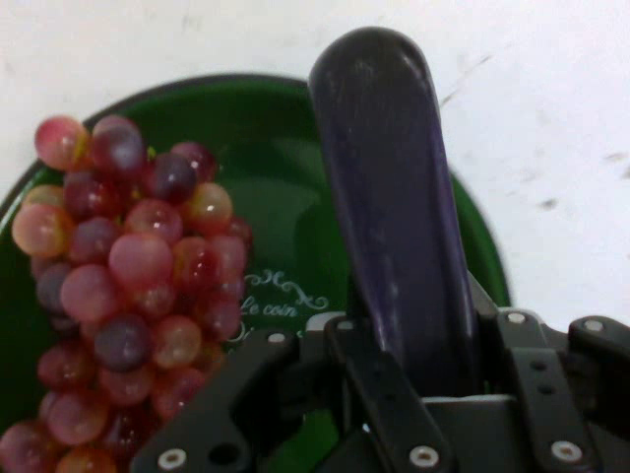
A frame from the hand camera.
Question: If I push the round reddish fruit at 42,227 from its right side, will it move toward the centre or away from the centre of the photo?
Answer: away from the centre

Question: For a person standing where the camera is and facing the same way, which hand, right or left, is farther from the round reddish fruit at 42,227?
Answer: right

